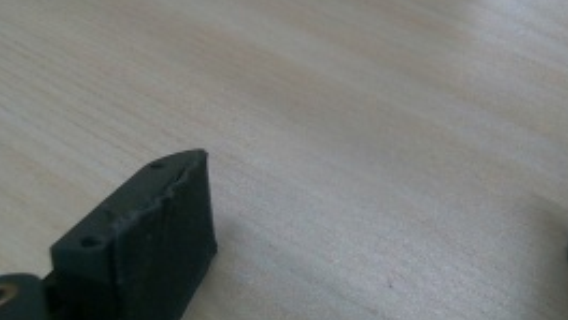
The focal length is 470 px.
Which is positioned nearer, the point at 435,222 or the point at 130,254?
the point at 130,254

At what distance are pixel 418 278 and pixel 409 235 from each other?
10 mm

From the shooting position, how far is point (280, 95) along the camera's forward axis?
13.0 cm

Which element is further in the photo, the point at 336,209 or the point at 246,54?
the point at 246,54

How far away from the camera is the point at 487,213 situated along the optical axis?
108 millimetres

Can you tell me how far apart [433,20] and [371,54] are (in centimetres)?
2.4

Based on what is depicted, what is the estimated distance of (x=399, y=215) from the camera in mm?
111

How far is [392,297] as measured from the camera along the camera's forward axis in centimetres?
10.3

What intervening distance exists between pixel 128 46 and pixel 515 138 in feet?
0.37

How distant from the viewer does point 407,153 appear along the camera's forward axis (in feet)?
0.39

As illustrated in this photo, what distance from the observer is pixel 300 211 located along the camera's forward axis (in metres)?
0.11

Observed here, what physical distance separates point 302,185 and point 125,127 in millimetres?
50

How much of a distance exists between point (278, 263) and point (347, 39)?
69 millimetres

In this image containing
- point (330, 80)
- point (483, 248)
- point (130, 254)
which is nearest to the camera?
point (130, 254)

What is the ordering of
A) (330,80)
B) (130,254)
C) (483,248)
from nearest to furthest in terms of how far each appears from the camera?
(130,254)
(483,248)
(330,80)

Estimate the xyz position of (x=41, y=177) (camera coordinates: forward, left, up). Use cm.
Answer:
(12.6, 6.0, -0.4)

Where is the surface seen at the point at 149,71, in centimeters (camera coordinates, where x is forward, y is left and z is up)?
(13.9, 3.8, 2.5)

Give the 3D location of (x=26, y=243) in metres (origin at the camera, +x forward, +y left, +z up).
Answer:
(0.117, 0.059, -0.019)

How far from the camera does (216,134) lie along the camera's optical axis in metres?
0.13

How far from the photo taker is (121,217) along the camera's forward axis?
71 millimetres

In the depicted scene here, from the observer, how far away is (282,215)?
0.11 meters
